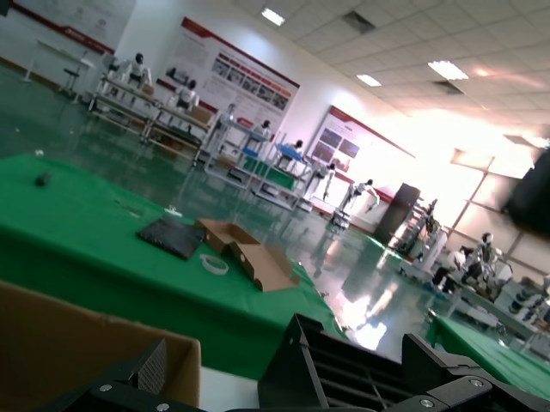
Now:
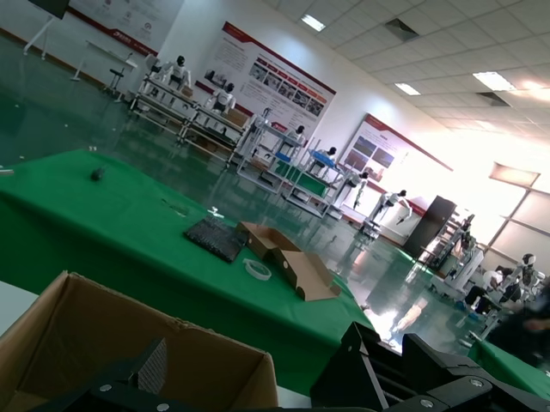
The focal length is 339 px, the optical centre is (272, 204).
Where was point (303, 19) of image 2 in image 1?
[263, 13]
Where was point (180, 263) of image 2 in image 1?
[131, 263]
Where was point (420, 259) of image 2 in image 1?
[390, 245]
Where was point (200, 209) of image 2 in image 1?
[157, 209]
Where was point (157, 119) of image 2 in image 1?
[119, 120]
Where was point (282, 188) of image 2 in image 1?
[251, 183]
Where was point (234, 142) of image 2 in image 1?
[199, 140]
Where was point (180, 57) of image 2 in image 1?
[139, 55]
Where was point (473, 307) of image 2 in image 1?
[439, 287]
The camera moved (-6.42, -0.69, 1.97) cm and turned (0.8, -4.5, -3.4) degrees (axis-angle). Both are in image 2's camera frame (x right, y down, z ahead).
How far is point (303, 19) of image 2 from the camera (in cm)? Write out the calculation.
In image 1: (263, 13)
Lens distortion: small
With the camera's turn undone = (263, 13) rotated by (-0.8, 4.5, 3.4) degrees = (301, 19)
Disparity in x = 301 - 303 = -2 px, too small to triangulate
Depth ≈ 688.7 cm
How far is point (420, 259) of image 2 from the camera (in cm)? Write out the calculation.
In image 1: (390, 245)
Lens distortion: small
With the camera's turn undone = (390, 245) rotated by (-0.8, 4.5, 3.4) degrees = (418, 259)
Disparity in x = 418 - 420 = -2 px, too small to triangulate
Depth ≈ 746.5 cm
